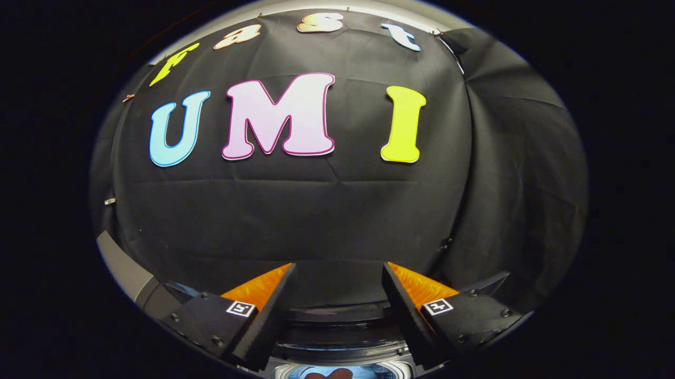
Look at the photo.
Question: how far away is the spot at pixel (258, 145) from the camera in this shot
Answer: 429 mm

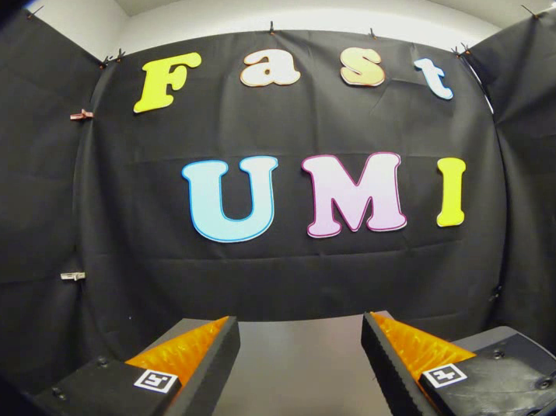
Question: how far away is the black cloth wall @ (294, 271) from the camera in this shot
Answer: 743 mm

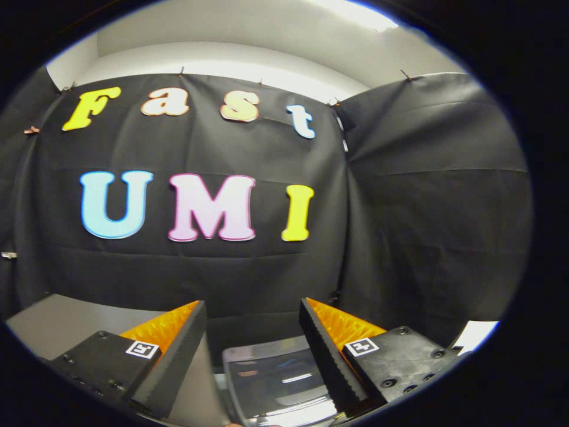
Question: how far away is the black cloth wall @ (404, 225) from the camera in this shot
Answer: 702 mm

